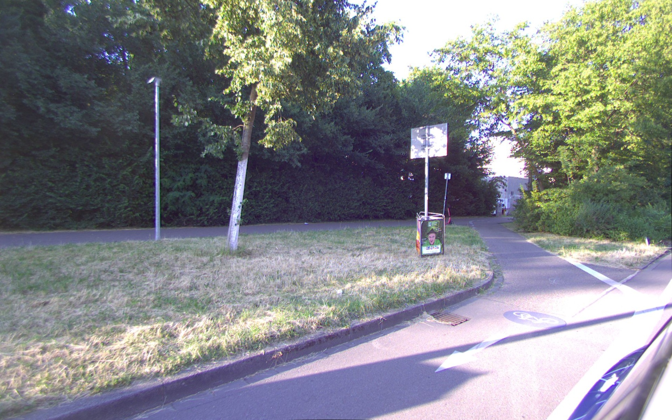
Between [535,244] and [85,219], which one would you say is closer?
[535,244]

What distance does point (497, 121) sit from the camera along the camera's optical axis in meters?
21.2

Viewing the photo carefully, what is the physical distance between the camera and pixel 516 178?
59.3 metres

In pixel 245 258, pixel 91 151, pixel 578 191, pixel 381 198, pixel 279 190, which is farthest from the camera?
pixel 381 198

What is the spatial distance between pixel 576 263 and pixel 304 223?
12.0 m

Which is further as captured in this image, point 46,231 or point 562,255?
point 46,231

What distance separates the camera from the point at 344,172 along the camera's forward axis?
2115 cm

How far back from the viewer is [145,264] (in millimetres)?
6337

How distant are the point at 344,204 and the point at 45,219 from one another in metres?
14.0

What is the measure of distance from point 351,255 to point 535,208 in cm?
1298

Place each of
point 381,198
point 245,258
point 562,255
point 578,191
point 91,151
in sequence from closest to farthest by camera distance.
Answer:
point 245,258 < point 562,255 < point 91,151 < point 578,191 < point 381,198

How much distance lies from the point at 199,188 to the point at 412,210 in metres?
15.2

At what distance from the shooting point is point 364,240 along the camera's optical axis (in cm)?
1079

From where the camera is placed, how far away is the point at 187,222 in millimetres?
15335

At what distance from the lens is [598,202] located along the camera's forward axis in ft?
45.7

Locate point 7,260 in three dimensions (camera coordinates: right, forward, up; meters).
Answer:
(-5.51, 5.91, -0.90)

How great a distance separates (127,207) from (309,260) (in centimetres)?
950

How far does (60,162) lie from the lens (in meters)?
12.6

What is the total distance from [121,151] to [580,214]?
18.6 meters

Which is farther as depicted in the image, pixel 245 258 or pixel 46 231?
pixel 46 231

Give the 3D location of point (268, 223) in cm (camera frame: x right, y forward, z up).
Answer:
(-318, 1755, -86)

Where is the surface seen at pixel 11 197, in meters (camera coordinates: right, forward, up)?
(-10.86, 11.79, 0.27)

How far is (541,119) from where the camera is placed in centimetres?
1814
